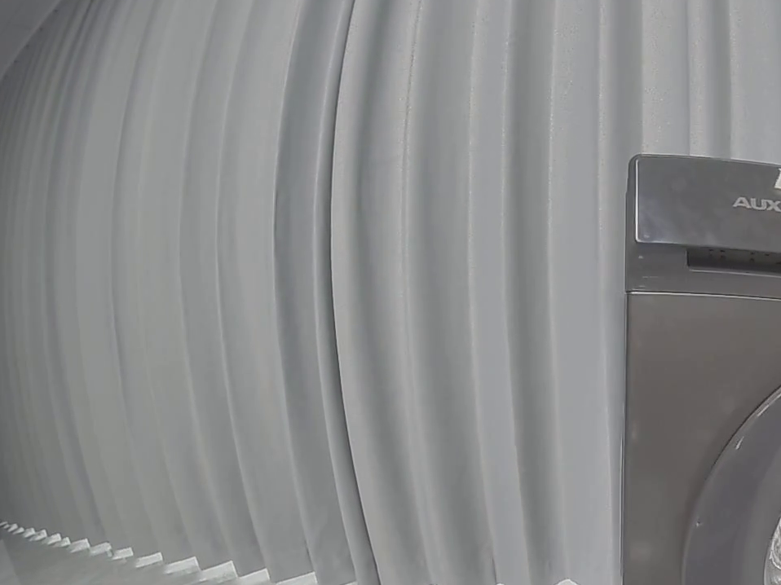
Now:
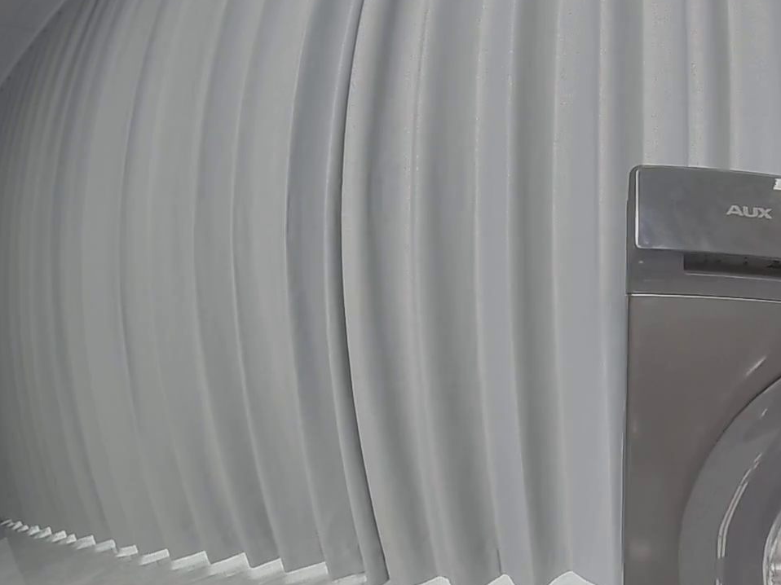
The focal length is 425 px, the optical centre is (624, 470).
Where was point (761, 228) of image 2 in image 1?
[769, 222]
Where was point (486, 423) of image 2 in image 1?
[480, 426]
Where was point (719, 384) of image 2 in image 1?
[724, 388]
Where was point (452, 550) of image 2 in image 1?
[445, 558]
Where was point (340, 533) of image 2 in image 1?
[330, 541]
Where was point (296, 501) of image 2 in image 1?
[287, 506]
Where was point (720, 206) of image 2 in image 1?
[726, 198]
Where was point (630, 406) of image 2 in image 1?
[629, 412]
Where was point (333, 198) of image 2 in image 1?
[322, 195]
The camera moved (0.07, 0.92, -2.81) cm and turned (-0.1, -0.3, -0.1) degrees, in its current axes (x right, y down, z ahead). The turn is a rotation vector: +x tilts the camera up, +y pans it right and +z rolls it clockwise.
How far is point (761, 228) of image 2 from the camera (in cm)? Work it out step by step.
In image 1: (769, 222)
Lens distortion: too large to triangulate
Depth by eye ≈ 34.9 cm
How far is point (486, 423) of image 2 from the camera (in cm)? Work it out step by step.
In image 1: (480, 426)
Lens distortion: small
Without the rotation = (480, 426) rotated by (0.1, 0.3, 0.1) degrees = (483, 425)
Parallax in x = 483 - 486 = -3 px, too small to triangulate
Depth by eye ≈ 96.9 cm
